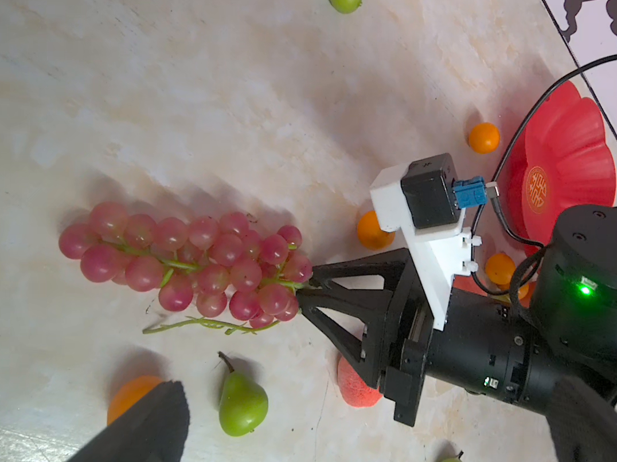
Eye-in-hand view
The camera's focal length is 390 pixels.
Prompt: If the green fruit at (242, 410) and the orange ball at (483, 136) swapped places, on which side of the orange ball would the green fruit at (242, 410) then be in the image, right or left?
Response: right

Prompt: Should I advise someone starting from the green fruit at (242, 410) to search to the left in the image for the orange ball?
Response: no

